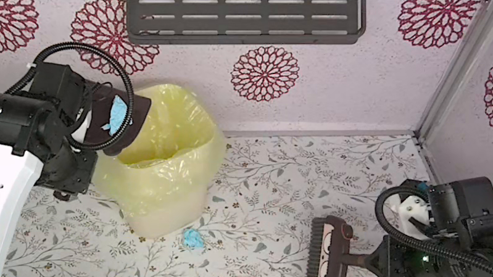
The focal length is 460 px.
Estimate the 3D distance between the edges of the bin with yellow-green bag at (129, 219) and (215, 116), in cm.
26.0
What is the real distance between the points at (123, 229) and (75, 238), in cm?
10.8
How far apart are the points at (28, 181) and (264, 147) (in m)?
0.82
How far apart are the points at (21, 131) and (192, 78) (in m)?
0.73
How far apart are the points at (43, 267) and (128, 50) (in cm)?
53.1
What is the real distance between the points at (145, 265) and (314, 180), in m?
0.47
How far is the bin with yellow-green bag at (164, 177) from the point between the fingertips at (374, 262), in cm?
36.9
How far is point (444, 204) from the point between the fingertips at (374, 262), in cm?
20.0
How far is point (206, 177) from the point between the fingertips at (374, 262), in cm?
32.0
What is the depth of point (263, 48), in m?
1.09
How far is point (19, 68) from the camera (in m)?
1.11
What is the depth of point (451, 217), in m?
0.53
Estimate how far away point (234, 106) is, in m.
1.23
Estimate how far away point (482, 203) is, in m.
0.51
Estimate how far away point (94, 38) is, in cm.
105.4
